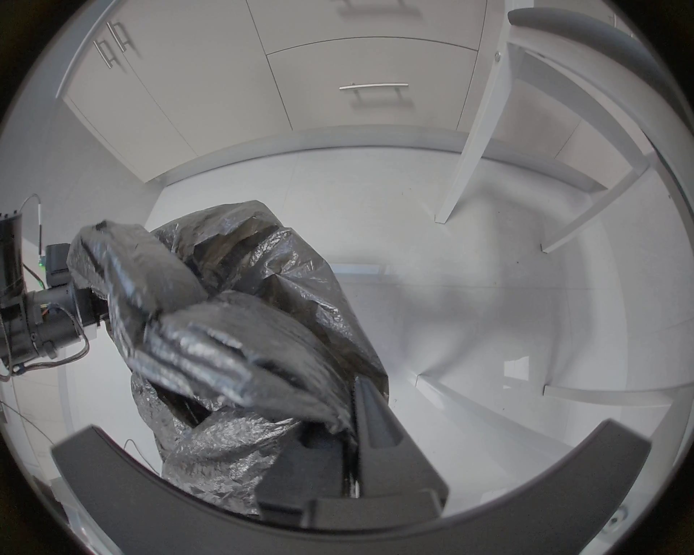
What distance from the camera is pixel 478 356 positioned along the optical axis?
32.0cm

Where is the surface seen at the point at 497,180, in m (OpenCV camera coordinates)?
(0.475, -0.309, 0.451)

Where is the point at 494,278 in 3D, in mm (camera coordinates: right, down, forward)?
(342, 0, 365)

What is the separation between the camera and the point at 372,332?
0.36 metres

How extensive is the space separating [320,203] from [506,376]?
2.006 feet

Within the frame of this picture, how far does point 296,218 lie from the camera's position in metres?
0.47

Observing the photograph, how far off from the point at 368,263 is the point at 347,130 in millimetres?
403

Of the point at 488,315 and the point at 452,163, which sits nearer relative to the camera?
the point at 488,315

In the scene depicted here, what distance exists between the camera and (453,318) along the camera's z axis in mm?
351

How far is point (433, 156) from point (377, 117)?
226mm

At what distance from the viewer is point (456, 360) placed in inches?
12.76

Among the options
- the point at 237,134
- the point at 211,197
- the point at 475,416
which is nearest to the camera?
the point at 475,416

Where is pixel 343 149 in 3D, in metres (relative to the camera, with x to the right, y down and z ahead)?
(-0.012, -0.420, 0.541)

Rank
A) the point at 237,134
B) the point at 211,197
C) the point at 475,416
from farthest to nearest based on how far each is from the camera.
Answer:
the point at 211,197
the point at 237,134
the point at 475,416

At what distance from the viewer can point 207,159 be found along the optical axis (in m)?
0.53

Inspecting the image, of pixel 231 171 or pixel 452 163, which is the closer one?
pixel 452 163

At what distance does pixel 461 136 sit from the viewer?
41.1cm

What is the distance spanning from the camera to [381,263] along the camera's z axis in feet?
1.33

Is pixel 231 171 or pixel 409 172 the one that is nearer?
pixel 409 172

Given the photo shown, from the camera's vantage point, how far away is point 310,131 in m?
0.46

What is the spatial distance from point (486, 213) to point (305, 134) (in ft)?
1.86

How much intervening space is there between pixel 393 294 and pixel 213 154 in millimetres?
754

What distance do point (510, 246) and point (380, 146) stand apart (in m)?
0.49
